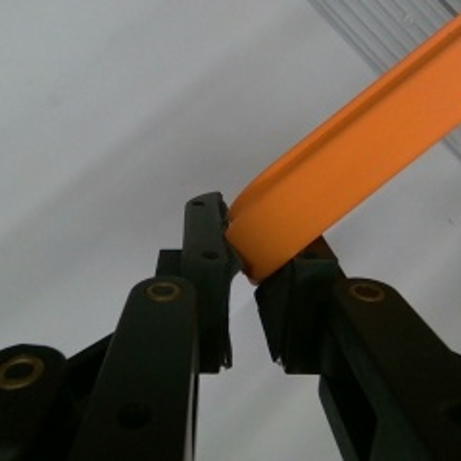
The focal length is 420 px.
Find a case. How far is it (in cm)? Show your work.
Position in the image: (400, 106)
Edge pixels: (369, 86), (422, 152)
Span in pixels = sqrt((422 - 369)^2 + (152 - 86)^2) = 85 px
True span ≈ 1.7 cm
Distance = focal length * true span / span in pixels = 420 * 1.7 / 85 = 8.4 cm
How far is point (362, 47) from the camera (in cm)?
29.3
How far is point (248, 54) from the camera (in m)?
0.28
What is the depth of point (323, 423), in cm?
26.2
